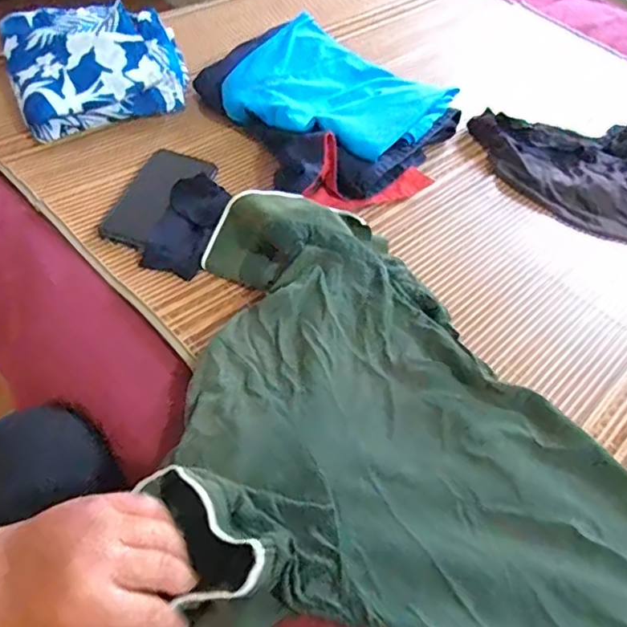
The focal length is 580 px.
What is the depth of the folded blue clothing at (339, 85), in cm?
76.5
